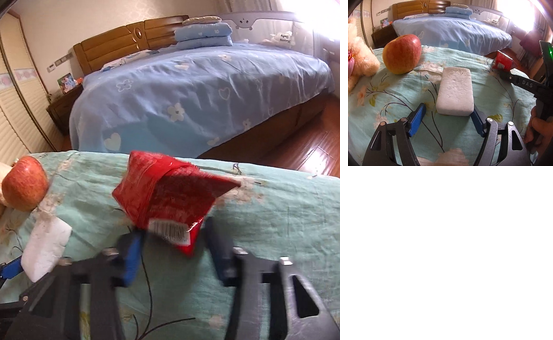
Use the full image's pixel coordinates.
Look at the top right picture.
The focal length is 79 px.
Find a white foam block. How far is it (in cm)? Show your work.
Pixel: (455, 89)
Edge pixels: (438, 89), (472, 92)
Size in pixels = √((472 − 438)² + (92 − 89)²) = 34 px
Real size ≈ 4.6 cm
Depth = focal length × real size ÷ size in pixels = 79 × 4.6 ÷ 34 = 10.7 cm
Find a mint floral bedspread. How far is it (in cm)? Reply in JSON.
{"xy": [495, 89], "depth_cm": 14.4}
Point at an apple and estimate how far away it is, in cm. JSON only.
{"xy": [401, 53], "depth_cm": 11.1}
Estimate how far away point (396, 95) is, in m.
0.122
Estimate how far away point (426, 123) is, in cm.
10.1
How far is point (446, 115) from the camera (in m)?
0.111
